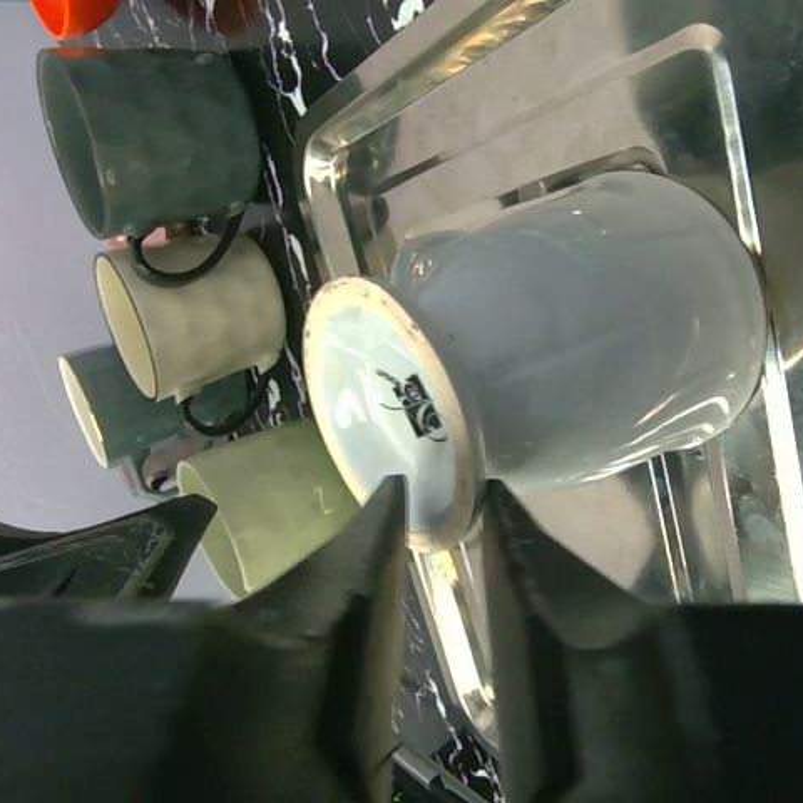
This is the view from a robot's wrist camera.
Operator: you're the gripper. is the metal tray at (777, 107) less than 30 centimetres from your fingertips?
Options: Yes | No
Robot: Yes
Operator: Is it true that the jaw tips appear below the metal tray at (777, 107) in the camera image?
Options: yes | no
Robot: yes
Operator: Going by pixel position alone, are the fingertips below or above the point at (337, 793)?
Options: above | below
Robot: above
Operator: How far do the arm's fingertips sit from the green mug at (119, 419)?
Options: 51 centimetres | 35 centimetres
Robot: 35 centimetres
